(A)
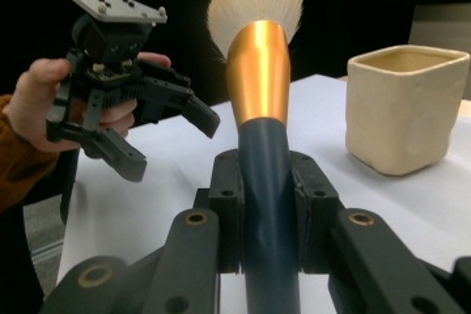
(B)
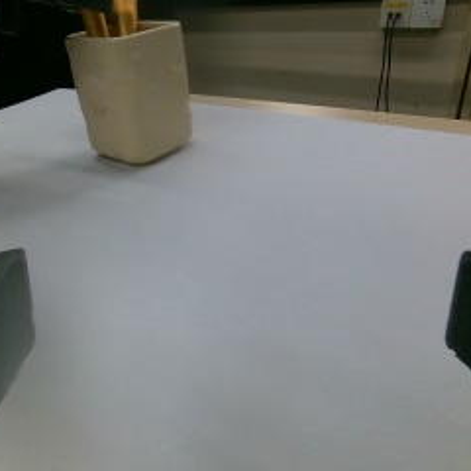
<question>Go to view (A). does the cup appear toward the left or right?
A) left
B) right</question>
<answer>B</answer>
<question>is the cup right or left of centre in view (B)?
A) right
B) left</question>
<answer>B</answer>
